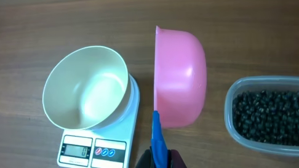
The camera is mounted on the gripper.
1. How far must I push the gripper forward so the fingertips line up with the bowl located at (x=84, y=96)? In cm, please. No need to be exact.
31 centimetres.
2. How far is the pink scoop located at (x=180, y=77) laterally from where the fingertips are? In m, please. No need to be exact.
Right by 0.01 metres.
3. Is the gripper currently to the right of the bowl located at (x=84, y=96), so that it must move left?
Yes.
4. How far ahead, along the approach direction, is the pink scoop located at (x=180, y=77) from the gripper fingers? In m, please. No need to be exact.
0.03 metres.
